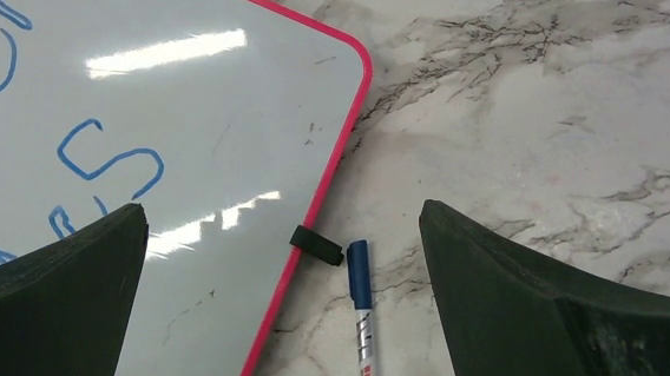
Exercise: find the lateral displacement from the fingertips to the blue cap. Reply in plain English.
With respect to the gripper tips, the lateral displacement of the blue cap is 42 millimetres to the right.
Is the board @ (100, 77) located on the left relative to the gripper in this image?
yes
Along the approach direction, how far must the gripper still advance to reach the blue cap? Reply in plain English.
Counting only the direction the gripper points, the blue cap is ahead of the jaw tips by 57 millimetres.
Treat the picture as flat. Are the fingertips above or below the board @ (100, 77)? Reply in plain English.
In the picture, the fingertips are below the board @ (100, 77).
